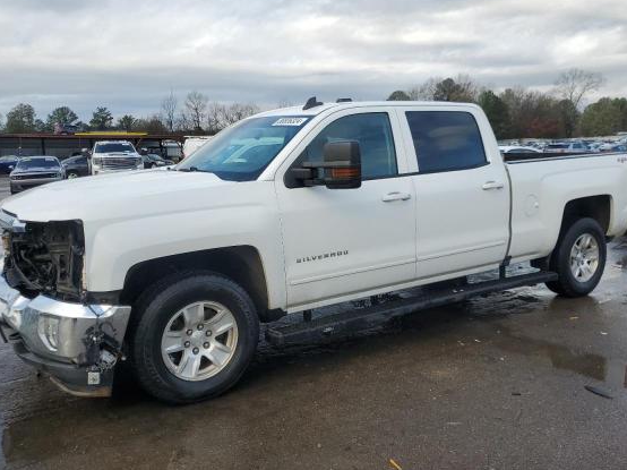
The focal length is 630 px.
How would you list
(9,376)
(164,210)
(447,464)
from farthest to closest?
(9,376)
(164,210)
(447,464)

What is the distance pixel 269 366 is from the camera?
508 cm

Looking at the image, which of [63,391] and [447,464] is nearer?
[447,464]

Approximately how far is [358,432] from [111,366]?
156 cm

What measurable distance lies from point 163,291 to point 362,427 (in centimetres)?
153

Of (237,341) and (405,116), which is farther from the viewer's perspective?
(405,116)

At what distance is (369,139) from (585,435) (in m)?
2.68

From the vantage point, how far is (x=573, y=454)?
138 inches

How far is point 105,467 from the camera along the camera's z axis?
351 centimetres

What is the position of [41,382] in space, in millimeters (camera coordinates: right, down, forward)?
(-2066, 1117, 4778)

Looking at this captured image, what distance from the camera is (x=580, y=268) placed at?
6826 millimetres

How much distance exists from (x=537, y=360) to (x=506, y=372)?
1.31ft

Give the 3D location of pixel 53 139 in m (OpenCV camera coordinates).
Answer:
(-26.88, -9.84, 65.19)

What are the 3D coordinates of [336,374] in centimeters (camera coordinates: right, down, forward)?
(18, 108, 485)

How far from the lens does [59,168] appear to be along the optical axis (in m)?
28.8

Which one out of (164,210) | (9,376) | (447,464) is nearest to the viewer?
(447,464)

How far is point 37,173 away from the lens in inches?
1067

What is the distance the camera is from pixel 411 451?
3580 mm

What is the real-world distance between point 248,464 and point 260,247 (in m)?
1.48

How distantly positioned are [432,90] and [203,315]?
72.8 m

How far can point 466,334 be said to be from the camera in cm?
577

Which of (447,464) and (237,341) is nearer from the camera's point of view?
(447,464)

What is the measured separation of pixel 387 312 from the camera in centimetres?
502
